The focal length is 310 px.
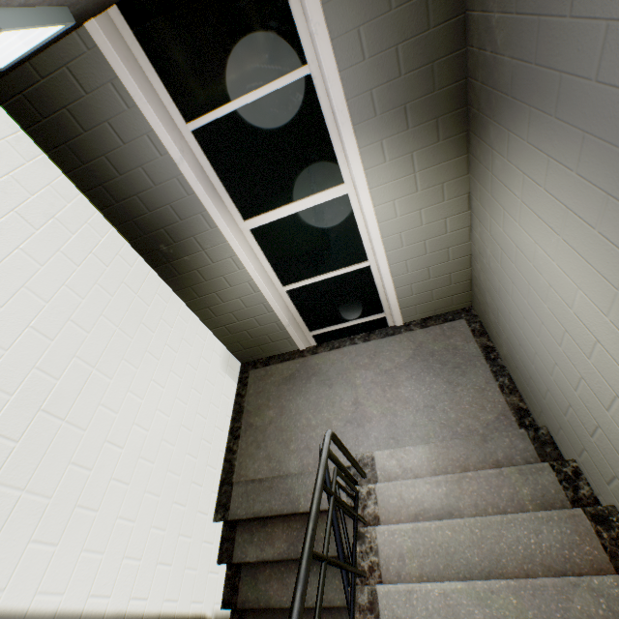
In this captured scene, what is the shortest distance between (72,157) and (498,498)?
3.91m

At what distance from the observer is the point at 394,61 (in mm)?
1975

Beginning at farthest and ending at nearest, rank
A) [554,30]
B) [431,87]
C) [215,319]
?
1. [215,319]
2. [431,87]
3. [554,30]

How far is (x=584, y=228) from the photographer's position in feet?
4.35

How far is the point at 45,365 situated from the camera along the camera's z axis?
197cm

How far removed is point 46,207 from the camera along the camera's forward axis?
7.38ft

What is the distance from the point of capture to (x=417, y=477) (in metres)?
2.44

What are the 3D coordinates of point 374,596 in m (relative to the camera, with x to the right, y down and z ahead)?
(0.36, 1.56, 1.68)

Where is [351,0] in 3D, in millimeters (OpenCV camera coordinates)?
(242, -1777, 1779)

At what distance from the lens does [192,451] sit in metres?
2.98

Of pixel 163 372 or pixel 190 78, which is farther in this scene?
pixel 163 372

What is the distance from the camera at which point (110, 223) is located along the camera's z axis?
2.76m

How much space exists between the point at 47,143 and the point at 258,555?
12.4 ft

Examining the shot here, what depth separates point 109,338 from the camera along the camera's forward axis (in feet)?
8.04

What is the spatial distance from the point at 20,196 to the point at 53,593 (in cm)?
242

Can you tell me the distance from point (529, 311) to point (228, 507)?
3.10 m

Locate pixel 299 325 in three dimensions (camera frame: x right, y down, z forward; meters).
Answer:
(-0.13, 0.20, 3.96)

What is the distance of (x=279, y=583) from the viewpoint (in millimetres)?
2746

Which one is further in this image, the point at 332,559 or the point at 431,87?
the point at 431,87

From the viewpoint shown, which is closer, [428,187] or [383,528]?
[383,528]

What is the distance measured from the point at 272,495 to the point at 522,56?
3546mm

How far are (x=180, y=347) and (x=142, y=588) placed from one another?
188 cm

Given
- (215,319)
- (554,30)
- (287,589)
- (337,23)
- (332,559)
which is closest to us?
(554,30)
